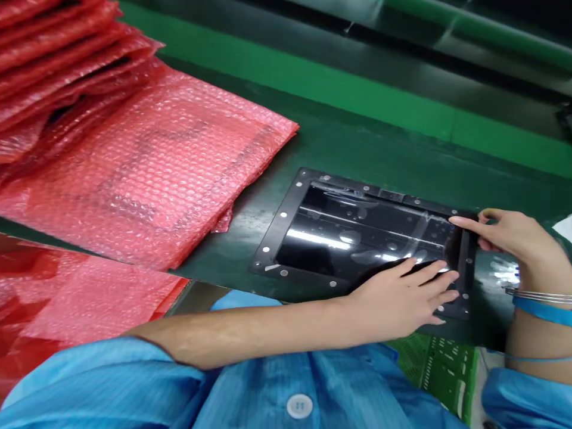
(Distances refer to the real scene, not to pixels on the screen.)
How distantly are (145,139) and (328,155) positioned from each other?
233 millimetres

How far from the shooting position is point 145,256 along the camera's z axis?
0.241 meters

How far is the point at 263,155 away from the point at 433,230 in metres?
0.267

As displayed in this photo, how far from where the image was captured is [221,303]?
0.397m

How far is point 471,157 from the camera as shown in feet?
0.945

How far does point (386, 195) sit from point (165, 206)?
0.914 ft

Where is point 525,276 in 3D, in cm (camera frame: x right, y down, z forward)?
(27.0, 9.4, 17.8)

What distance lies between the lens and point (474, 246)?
0.237 meters

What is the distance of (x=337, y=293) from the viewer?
0.228 m

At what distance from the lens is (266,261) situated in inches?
9.51

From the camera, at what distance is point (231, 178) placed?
253 millimetres

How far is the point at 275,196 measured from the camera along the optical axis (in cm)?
28.4

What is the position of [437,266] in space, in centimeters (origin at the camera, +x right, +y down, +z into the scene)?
(18.6, 8.6, 21.5)

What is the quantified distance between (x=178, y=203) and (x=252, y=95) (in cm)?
25.5

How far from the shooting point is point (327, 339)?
174mm

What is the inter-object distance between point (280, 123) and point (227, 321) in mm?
307

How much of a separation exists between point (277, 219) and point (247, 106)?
0.201 metres

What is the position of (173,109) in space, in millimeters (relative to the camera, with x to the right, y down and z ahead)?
(-137, -175, 278)
